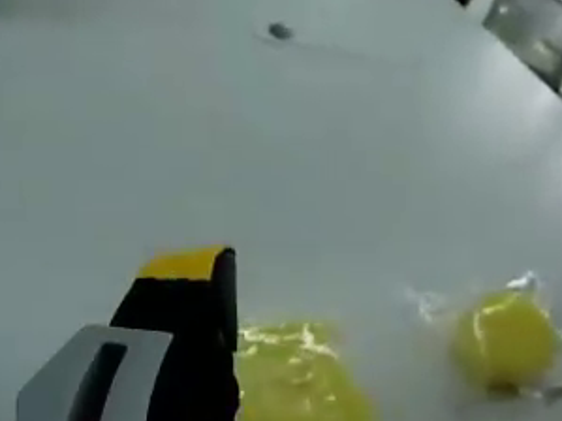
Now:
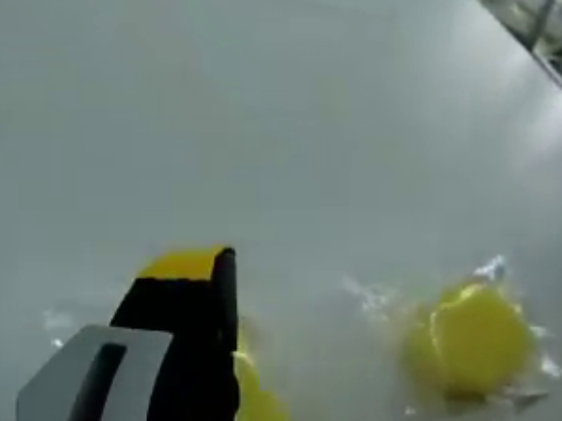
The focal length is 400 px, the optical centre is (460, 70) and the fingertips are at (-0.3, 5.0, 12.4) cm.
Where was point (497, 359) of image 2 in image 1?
[531, 355]
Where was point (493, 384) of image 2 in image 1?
[528, 375]
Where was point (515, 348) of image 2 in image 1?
[546, 347]
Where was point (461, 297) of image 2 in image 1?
[499, 303]
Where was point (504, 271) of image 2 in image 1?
[535, 283]
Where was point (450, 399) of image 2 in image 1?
[490, 390]
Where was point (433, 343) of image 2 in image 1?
[477, 339]
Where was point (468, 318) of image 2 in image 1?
[506, 320]
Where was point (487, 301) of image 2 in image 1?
[522, 307]
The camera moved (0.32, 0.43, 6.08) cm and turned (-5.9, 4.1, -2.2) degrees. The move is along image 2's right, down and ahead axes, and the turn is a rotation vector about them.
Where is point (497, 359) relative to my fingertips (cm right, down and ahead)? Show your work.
Same point in image 1: (531, 355)
Lens distortion: large, but it has little effect on this depth
With the camera's turn undone = (531, 355) rotated by (5.9, -4.1, 2.2) degrees = (489, 297)
Shift in y = 297 - 359 = -62 px
Pixels from centre = 297 - 70 = 227 px
Depth = (focal length · move down - pixels from centre · move ahead) / shift = (400 · 0.43 - 227 · 6.08) / (-62) = (172 - 1380.16) / (-62) = -1208.16 / (-62) = 19.5 cm
Right of the camera ≈ 2.2 cm
Down from the camera ≈ 17.6 cm
Offset = (right, down, depth) - fingertips = (2.2, 17.6, 19.5) - (-0.3, 5.0, 12.4) = (2.5, 12.6, 7.1) cm
Would the fingertips close on that exact spot? no
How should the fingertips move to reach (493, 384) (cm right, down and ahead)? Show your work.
Same point in image 1: (528, 375)
Lens distortion: large, but it has little effect on this depth
With the camera's turn undone = (528, 375) rotated by (5.9, -4.1, 2.2) degrees = (485, 314)
Shift in y = 314 - 384 = -70 px
Pixels from centre = 314 - 70 = 244 px
Depth = (focal length · move down - pixels from centre · move ahead) / shift = (400 · 0.43 - 244 · 6.08) / (-70) = (172 - 1483.52) / (-70) = -1311.52 / (-70) = 18.7 cm
Right of the camera ≈ 2.0 cm
Down from the camera ≈ 19.2 cm
Offset = (right, down, depth) - fingertips = (2.0, 19.2, 18.7) - (-0.3, 5.0, 12.4) = (2.3, 14.2, 6.3) cm
Would the fingertips close on that exact spot? no
